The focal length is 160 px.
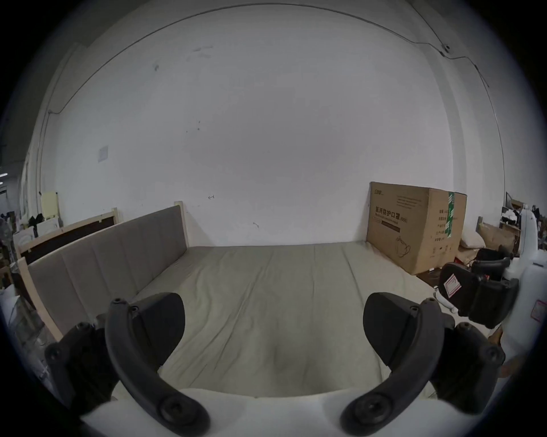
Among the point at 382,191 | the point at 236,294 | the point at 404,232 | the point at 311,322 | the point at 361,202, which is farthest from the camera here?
the point at 361,202

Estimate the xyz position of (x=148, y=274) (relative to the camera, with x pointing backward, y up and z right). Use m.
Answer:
(-0.690, -0.310, -0.696)

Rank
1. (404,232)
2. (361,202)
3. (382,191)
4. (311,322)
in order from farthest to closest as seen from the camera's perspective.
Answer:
(361,202) > (382,191) > (404,232) > (311,322)

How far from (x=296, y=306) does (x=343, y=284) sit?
273 millimetres

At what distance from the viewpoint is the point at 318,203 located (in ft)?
3.881

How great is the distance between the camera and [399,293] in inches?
21.47

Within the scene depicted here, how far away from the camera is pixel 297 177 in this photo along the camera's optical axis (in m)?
1.140

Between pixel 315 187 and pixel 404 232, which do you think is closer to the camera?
pixel 404 232

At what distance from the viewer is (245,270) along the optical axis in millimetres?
868

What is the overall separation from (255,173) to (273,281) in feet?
2.458

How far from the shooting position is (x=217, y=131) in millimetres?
1047

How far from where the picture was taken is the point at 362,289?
637 mm

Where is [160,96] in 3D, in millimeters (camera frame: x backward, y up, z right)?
(-923, 1090, -1000)

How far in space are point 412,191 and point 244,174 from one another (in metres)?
1.104

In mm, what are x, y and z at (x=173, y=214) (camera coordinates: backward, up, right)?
(-1033, 32, -723)

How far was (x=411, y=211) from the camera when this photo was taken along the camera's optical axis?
70.4cm

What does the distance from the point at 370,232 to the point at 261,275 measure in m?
0.947

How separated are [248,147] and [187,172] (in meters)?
0.511

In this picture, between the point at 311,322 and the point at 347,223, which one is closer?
the point at 311,322

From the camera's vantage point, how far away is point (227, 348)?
15.12 inches

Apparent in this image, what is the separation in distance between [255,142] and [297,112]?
386mm

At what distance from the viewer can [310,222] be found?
1213mm

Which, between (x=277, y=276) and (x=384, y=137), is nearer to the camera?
(x=277, y=276)
